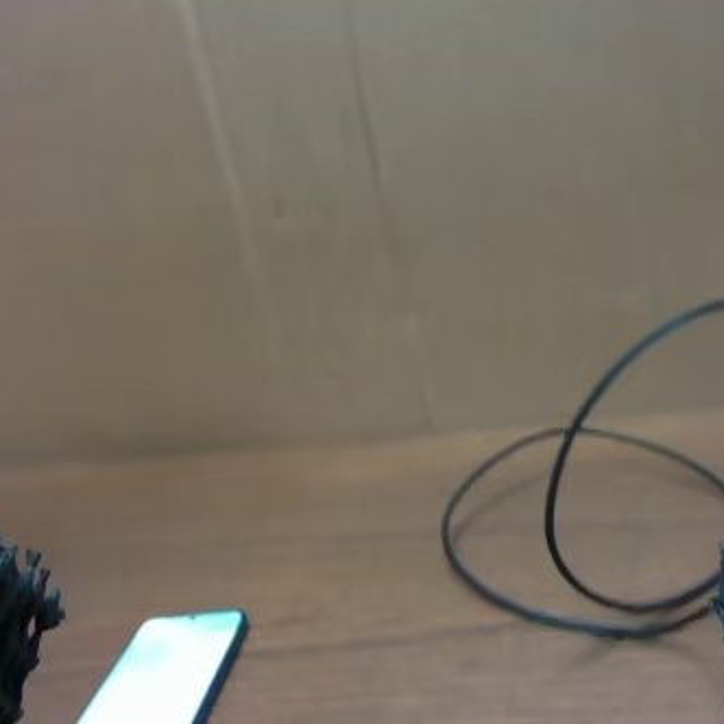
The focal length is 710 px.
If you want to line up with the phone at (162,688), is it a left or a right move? left
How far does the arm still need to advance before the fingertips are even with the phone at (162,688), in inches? 8.1 inches
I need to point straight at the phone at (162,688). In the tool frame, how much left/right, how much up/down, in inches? 5.3 inches to the left, 11.1 inches down
